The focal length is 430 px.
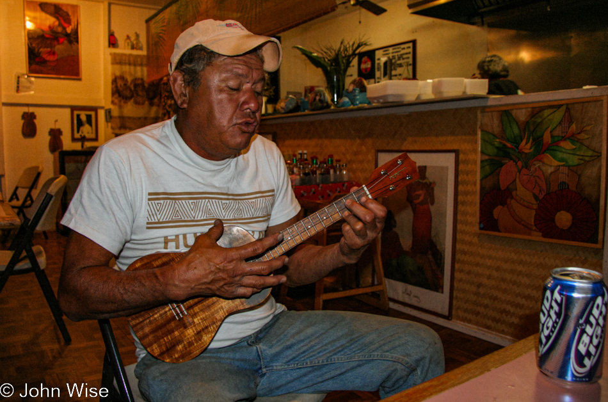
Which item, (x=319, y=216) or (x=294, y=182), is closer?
(x=319, y=216)

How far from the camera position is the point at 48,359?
102 inches

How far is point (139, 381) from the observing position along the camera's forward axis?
45.8 inches

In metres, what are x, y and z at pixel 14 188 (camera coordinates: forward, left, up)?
(6.99, 4.74, 0.20)

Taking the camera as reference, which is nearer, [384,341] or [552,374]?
[552,374]

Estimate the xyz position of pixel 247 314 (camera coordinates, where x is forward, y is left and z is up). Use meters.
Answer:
(1.27, 0.17, -0.34)

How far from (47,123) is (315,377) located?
24.5ft

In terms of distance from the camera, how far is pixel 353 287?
3.69 m

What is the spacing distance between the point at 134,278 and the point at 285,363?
0.49 m

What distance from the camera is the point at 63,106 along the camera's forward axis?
23.6ft

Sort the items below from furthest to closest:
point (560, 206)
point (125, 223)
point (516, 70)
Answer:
point (516, 70), point (560, 206), point (125, 223)

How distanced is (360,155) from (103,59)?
5.88m

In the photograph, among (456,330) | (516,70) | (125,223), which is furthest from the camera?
(516,70)

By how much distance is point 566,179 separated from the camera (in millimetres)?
2287

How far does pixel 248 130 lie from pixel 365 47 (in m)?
5.52

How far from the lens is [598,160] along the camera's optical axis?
7.09ft

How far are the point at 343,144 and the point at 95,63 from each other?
5.70 metres

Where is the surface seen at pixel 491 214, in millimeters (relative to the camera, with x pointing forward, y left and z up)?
(2643, -1162, -85)

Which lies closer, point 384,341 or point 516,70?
point 384,341

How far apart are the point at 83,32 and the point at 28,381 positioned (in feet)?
21.9

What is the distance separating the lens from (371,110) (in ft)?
10.8

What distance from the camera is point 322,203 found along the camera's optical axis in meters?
3.09

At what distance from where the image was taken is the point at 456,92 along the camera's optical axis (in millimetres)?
2605
